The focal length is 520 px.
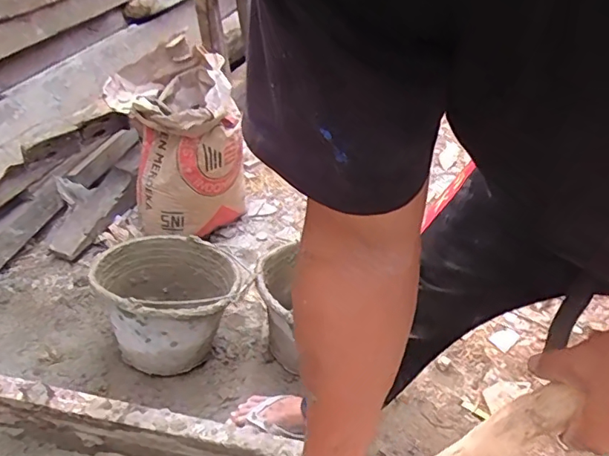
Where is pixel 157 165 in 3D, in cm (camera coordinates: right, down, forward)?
(-39.3, -16.5, 139.4)

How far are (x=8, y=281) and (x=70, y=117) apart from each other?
487 mm

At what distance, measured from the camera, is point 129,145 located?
1.820 meters

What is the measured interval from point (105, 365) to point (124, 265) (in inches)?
8.98

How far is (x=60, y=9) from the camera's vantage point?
181.2 cm

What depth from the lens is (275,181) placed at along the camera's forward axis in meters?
1.778

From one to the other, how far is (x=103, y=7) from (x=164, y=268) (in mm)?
1131

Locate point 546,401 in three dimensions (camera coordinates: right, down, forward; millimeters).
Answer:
(176, 126, 381)

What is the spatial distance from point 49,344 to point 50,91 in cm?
84.7

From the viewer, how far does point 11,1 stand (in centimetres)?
174.3

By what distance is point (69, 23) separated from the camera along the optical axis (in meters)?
1.862

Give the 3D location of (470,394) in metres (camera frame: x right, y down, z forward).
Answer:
(0.376, 0.379, 1.182)

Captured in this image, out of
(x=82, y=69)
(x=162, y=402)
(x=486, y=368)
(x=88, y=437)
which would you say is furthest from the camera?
(x=82, y=69)

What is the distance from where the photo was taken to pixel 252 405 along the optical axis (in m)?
1.058

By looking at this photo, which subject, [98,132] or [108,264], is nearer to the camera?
[108,264]

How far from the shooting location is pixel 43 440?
983 mm

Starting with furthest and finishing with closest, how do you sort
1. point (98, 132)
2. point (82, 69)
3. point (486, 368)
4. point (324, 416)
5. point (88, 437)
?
point (82, 69), point (98, 132), point (486, 368), point (88, 437), point (324, 416)

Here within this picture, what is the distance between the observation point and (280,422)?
0.991 meters

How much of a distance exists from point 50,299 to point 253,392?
2.069 feet

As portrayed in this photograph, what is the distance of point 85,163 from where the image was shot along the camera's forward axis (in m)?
1.661

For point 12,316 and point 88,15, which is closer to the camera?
point 12,316

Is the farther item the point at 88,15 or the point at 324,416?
the point at 88,15

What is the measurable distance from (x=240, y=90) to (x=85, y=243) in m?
0.812
